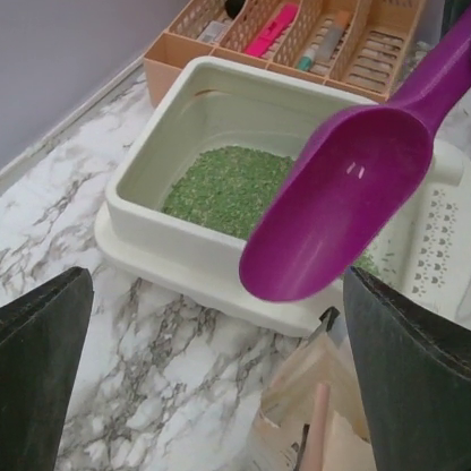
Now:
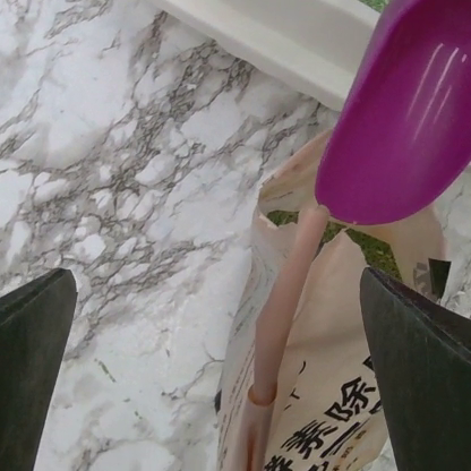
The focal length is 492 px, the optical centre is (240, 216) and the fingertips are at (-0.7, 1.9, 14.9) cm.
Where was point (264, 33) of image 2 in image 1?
[226, 286]
